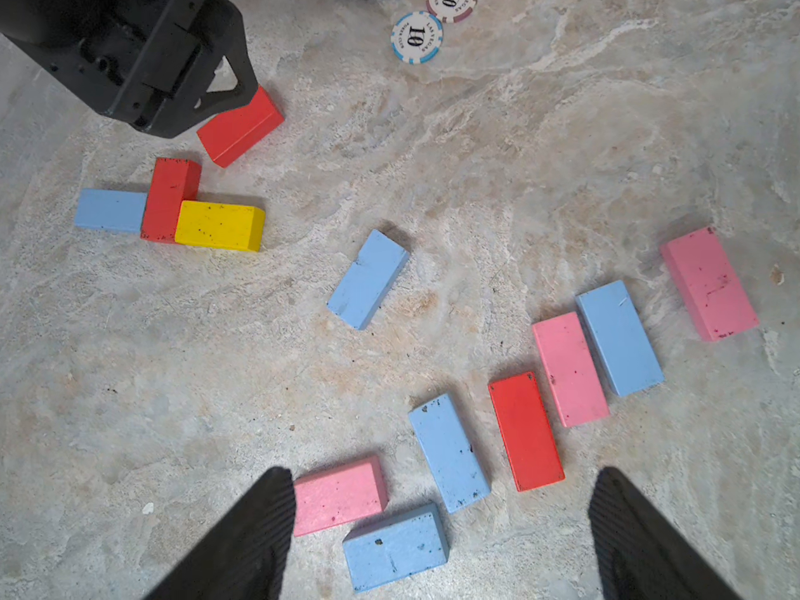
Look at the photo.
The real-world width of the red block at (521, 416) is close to 2.9 cm.
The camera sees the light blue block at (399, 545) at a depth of 26.0 cm.
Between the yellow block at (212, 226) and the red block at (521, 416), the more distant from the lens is the yellow block.
